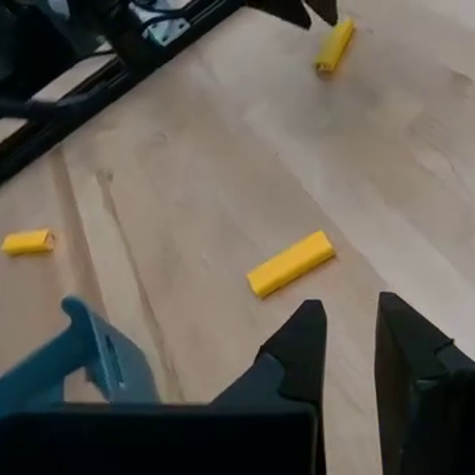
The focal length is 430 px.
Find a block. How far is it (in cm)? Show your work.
Pixel: (309, 252)
Endpoints: (250, 287), (329, 241)
Size in pixels = sqrt((329 - 250)^2 + (287 - 241)^2) = 91 px
True size ≈ 7.6 cm
Distance = focal length * true size / size in pixels = 430 * 7.6 / 91 = 35.9 cm
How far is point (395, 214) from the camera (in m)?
0.36
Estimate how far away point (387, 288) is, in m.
0.33
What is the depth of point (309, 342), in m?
0.08
